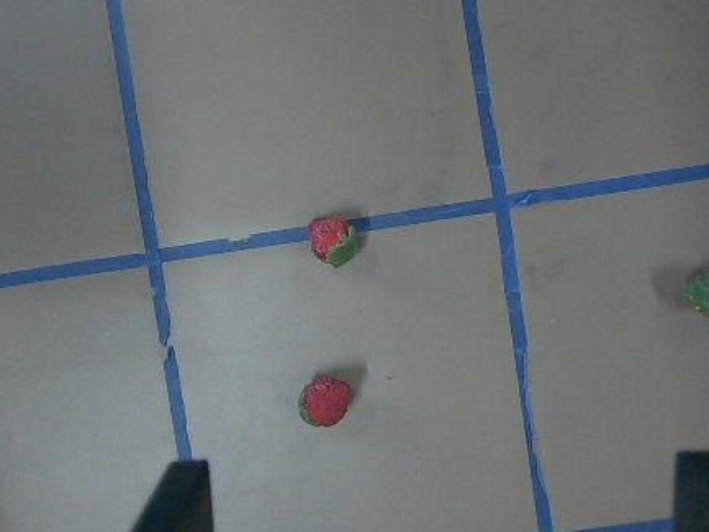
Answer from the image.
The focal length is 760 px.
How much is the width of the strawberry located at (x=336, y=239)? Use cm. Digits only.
3.3
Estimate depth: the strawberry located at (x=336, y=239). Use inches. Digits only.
19.7
